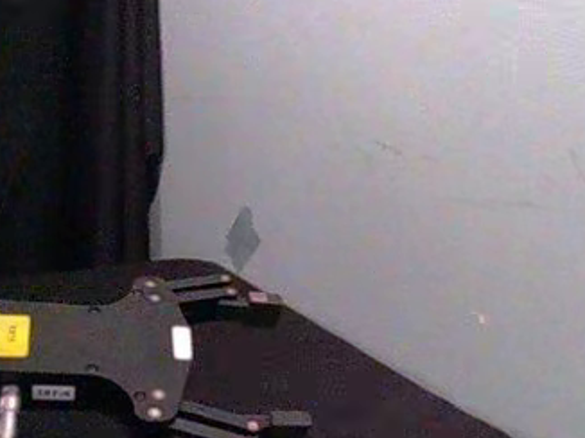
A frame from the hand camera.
Operator: What is the depth value of point (524, 223) in mm? No need to be exact.
Robot: around 500 millimeters
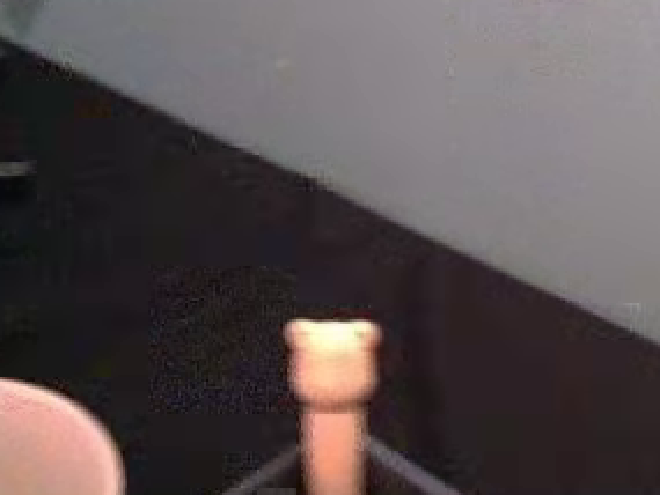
Operator: What is the depth value of the spoon handle near (330, 461) in mm? No need to be exact.
Robot: around 232 millimeters
